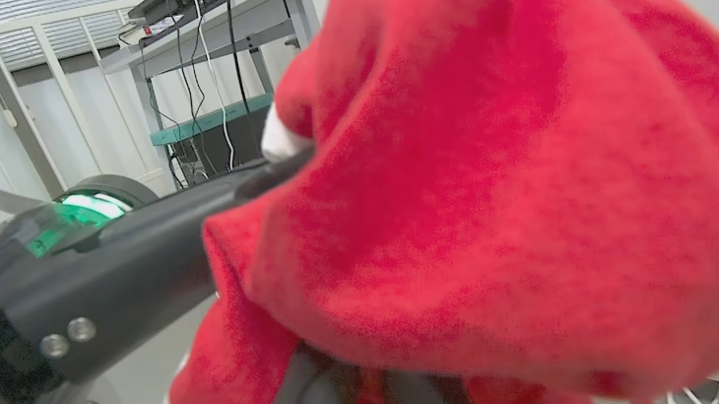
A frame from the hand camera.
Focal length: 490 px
<question>Need depth of point [96, 103] from the camera. Report lengths in meters.</question>
<answer>2.17 metres</answer>
<question>If you stretched a string from point [56, 121] straight to point [96, 103], how long would it be in meters?</question>
<answer>0.18 metres</answer>
<question>Depth estimate for point [84, 31], please. Report lengths in meters.</question>
<answer>2.26 metres</answer>
<question>Need the closer of point [98, 46] and point [262, 15] to the camera.</question>
<answer>Point [262, 15]</answer>
<question>Give me the depth of point [56, 121]. Report lengths in meters.</question>
<answer>2.11 metres</answer>
<question>What distance is there between point [262, 15] and point [84, 31] in meters?</question>
<answer>1.59 metres</answer>
<question>Distance of point [65, 48] from the lens in meters?</question>
<answer>2.24 metres</answer>
